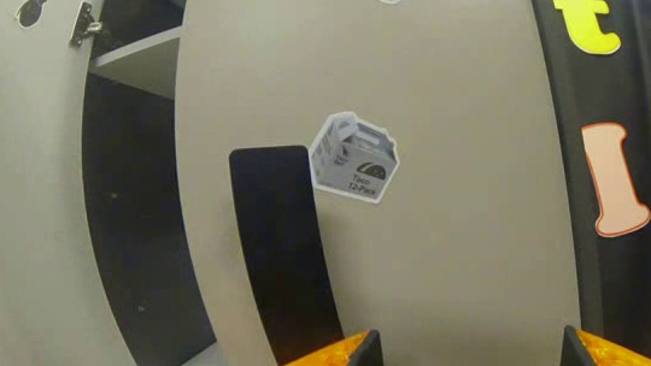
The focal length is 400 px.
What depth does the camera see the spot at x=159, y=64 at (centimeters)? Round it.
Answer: 46 centimeters
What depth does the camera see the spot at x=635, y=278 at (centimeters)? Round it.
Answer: 66 centimeters
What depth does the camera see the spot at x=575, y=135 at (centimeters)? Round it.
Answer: 24 centimeters
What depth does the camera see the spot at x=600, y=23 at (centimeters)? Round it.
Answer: 77 centimeters
